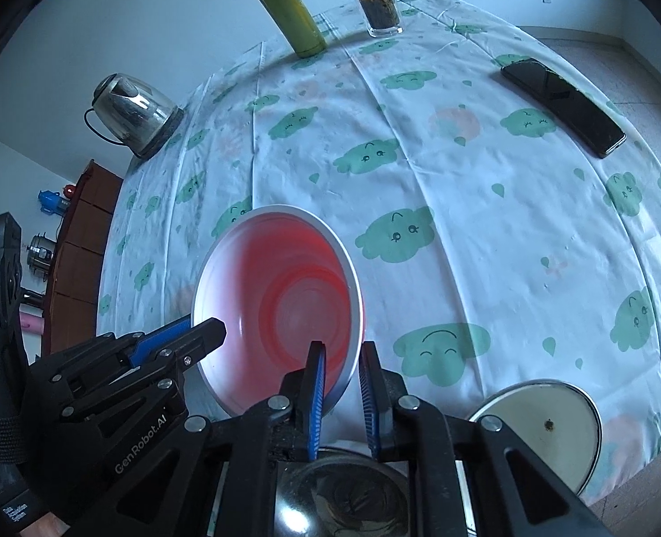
(1) More than 3 in between the camera and the surface at (420, 309)?
Solution: Yes.
(2) Which is the far one, the surface at (465, 277) or the surface at (294, 193)?
Solution: The surface at (294, 193).
(3) The surface at (293, 338) or the surface at (301, 198), farther from camera?
Solution: The surface at (301, 198).
(4) How far does the surface at (293, 338) sit from the surface at (301, 198)?
Solution: 5.8 in.
(5) In this image, is the surface at (503, 295) over 10 in away from the camera?
Solution: No.
(6) What's the range from the camera to the surface at (226, 353)?
Solution: 6.4 in.
(7) Kindly provide the distance between the surface at (465, 277) and the surface at (503, 295).
Solution: 1.3 in.
